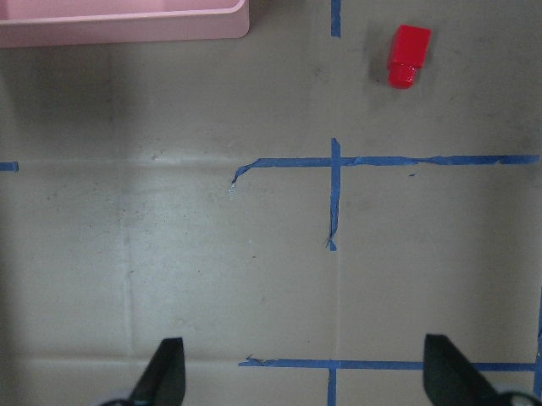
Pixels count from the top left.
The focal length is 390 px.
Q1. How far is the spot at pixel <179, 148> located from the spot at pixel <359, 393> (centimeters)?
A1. 36.0

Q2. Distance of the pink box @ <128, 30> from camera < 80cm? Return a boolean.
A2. true

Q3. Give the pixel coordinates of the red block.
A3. <408, 54>

